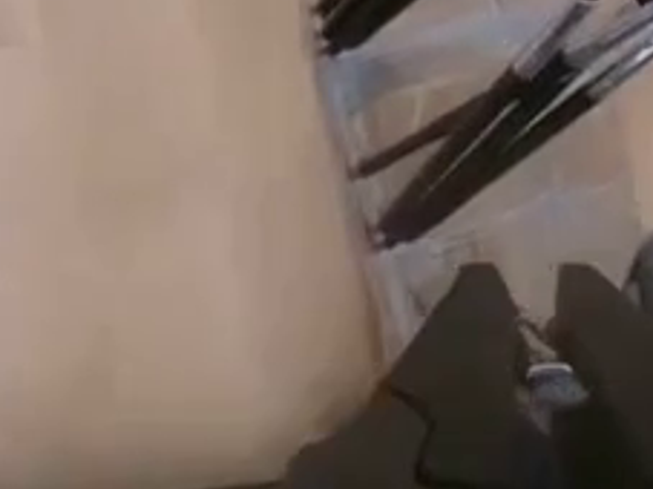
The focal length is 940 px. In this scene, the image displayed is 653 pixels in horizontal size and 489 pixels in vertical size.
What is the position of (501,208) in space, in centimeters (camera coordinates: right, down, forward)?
(6.0, -1.2, 31.5)

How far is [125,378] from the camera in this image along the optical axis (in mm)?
331

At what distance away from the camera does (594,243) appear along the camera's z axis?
0.320m

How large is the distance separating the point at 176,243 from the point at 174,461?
8.1 centimetres

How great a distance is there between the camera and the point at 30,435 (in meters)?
0.337

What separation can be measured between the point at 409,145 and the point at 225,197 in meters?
0.062

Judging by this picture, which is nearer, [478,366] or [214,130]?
[478,366]

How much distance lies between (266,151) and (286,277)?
0.044 metres

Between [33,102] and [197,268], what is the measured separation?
7.4 cm

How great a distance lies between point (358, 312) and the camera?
0.326 meters

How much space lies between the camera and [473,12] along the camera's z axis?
0.958ft

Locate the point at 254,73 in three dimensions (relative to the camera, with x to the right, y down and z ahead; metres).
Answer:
(-0.022, -0.055, 0.297)

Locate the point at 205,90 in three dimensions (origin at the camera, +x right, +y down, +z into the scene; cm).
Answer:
(-3.7, -4.9, 29.8)

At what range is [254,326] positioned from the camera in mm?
326

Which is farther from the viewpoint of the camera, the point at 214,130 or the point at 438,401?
the point at 214,130

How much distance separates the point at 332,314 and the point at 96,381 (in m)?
0.082

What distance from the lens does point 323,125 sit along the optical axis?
11.94 inches

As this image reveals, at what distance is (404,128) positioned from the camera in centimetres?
30.4

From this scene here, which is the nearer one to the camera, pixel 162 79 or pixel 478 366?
pixel 478 366

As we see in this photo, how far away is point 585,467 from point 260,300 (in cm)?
25.0

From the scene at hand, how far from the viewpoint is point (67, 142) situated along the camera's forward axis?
30.3 centimetres
